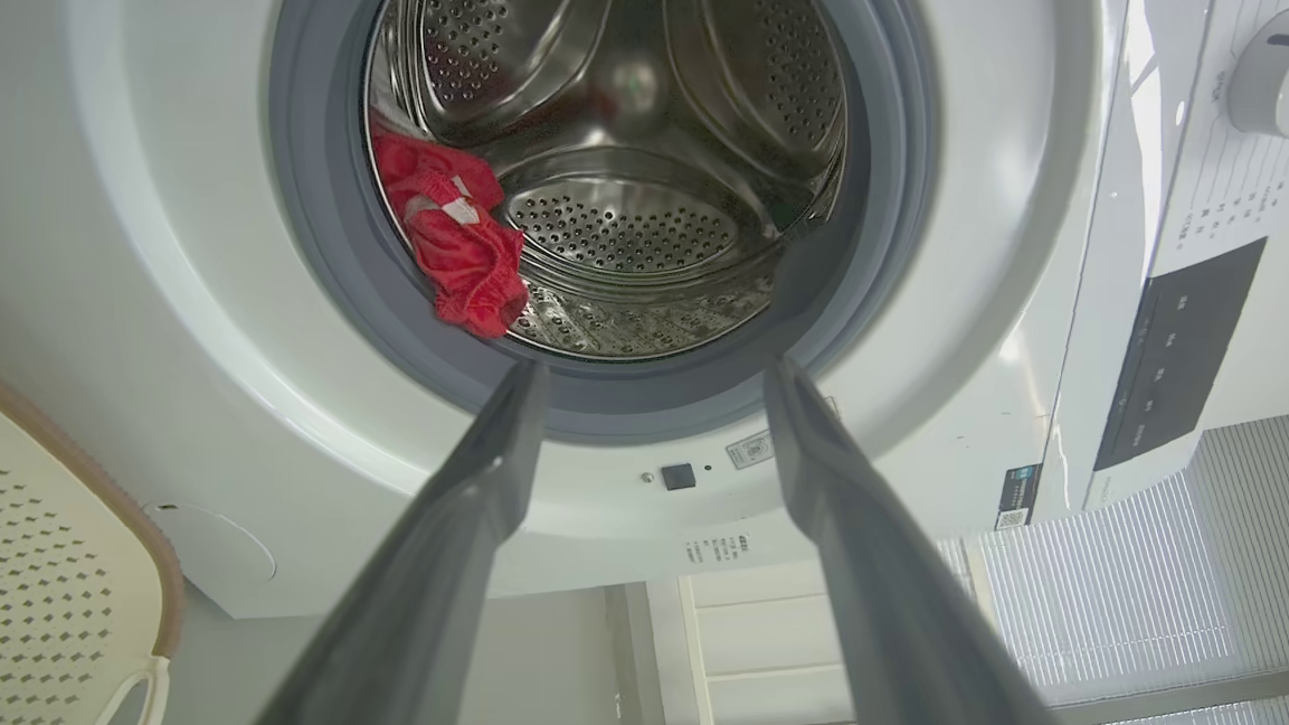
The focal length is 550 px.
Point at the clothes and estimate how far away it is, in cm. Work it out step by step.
Position in the image: (454, 251)
Opposite edges: (423, 140), (504, 334)
Size in the image = sqrt((504 - 423)^2 + (334 - 140)^2) = 210 px
Physical size ≈ 16.2 cm
Distance from the camera = focal length * physical size / size in the image = 550 * 16.2 / 210 = 42.4 cm
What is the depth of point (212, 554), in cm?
44.7
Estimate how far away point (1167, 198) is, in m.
0.279
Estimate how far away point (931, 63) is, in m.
0.258
